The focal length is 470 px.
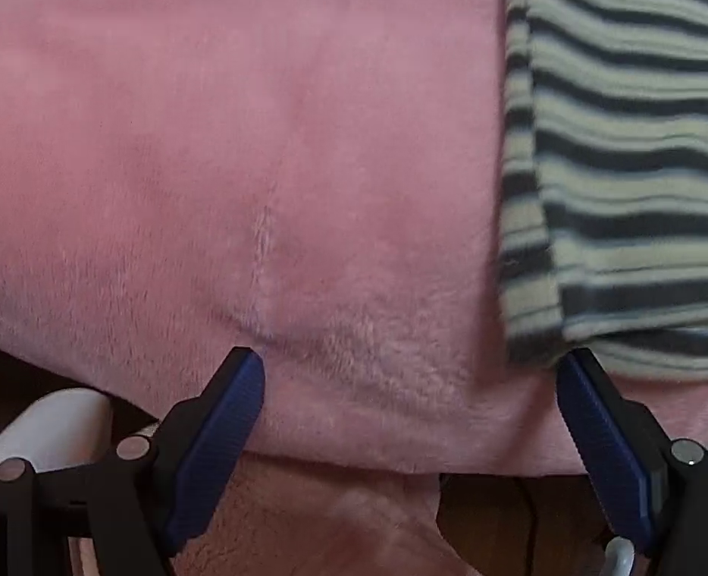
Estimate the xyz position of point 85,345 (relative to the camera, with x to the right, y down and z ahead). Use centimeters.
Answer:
(-9.2, 2.2, 13.9)

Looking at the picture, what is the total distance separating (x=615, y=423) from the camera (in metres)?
0.080

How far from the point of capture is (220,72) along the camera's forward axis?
0.137m

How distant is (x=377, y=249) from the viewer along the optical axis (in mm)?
125

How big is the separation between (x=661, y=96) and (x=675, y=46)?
1.10 inches

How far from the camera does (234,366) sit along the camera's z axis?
4.29 inches

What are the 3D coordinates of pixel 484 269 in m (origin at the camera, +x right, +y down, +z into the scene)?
(0.035, -0.005, 0.121)

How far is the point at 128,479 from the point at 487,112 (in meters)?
0.128

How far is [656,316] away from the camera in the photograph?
109mm

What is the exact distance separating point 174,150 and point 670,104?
0.162 metres

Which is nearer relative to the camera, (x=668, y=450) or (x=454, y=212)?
(x=668, y=450)

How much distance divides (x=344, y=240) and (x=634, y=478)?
91mm

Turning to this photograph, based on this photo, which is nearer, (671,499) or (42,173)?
(671,499)

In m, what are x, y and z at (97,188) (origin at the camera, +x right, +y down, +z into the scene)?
(-0.085, -0.030, 0.134)

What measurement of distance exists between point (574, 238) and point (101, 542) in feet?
0.415

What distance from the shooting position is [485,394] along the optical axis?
126 millimetres

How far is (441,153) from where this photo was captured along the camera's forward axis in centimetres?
12.4

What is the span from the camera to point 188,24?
0.145 m

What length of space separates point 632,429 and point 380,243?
0.079 m

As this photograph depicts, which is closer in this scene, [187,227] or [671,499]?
[671,499]

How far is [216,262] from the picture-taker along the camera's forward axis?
0.422 ft
